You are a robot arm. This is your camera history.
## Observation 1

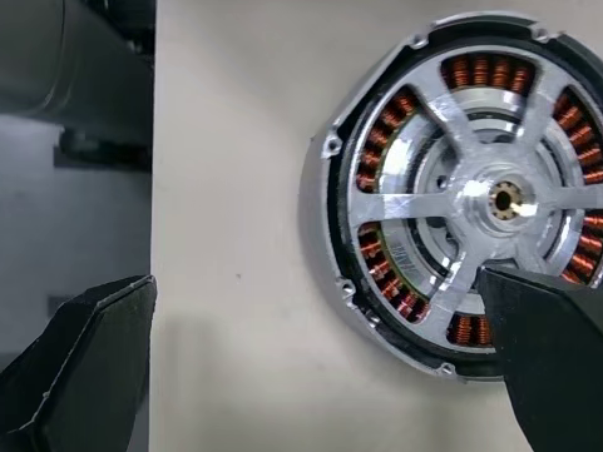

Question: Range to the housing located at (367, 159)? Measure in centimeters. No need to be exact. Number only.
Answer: 15

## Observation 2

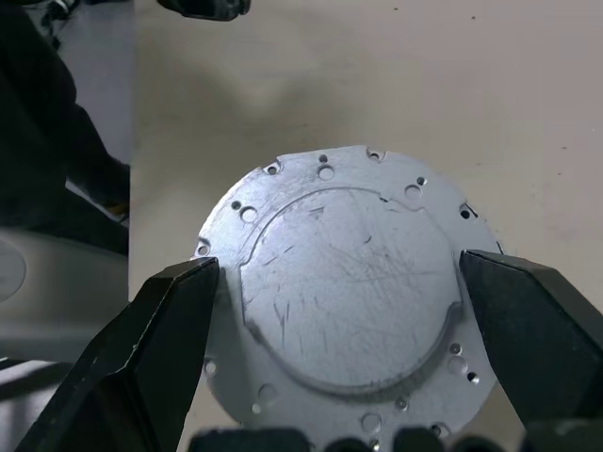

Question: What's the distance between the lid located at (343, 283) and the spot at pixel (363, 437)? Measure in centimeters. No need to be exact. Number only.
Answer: 4

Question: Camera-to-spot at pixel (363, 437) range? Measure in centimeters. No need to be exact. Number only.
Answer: 8

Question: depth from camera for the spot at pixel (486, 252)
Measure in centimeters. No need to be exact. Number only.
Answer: 9

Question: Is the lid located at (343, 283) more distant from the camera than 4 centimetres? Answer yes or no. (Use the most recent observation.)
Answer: yes

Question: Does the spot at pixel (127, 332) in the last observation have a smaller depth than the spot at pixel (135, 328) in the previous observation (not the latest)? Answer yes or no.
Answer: yes

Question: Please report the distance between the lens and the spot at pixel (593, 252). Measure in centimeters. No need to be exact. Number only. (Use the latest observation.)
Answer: 14

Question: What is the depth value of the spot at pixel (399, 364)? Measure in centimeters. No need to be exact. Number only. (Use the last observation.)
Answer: 9

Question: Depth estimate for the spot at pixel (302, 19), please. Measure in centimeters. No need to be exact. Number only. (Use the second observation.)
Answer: 22

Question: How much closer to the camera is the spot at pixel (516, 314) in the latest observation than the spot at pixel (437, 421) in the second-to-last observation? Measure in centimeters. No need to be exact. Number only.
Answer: 9

